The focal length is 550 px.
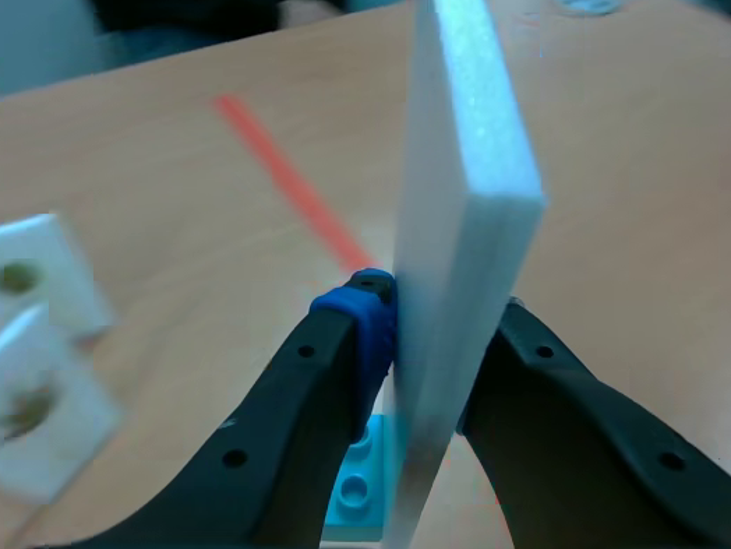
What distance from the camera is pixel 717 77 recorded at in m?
0.56

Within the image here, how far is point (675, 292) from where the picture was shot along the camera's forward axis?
36.8cm

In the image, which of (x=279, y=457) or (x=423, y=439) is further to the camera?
(x=423, y=439)

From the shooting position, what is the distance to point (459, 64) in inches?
2.74

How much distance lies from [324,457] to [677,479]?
51 mm

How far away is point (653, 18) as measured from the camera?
25.47 inches

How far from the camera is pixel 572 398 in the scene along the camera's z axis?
77 millimetres

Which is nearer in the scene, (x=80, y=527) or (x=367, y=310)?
(x=367, y=310)

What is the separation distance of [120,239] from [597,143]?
1.300 ft

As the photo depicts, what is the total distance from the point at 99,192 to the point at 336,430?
1.241 ft

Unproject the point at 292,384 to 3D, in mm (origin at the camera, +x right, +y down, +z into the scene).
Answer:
(-11, 16, 81)

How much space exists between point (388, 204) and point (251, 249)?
108 millimetres

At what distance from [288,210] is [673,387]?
0.906 ft

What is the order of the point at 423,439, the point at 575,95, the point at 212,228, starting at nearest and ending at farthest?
the point at 423,439
the point at 212,228
the point at 575,95

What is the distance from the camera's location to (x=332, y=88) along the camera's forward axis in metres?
0.52

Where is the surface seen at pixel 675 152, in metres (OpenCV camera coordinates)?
(0.270, -0.106, 0.472)

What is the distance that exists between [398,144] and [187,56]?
9.68 inches

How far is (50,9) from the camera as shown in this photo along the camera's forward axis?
82.6 cm

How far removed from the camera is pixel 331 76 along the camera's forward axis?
530mm

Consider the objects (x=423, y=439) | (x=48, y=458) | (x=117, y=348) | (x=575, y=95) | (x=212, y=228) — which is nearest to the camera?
(x=423, y=439)

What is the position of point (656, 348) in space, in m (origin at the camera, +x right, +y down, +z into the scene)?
(0.180, 0.046, 0.337)

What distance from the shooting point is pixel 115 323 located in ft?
1.09

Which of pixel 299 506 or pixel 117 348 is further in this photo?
pixel 117 348
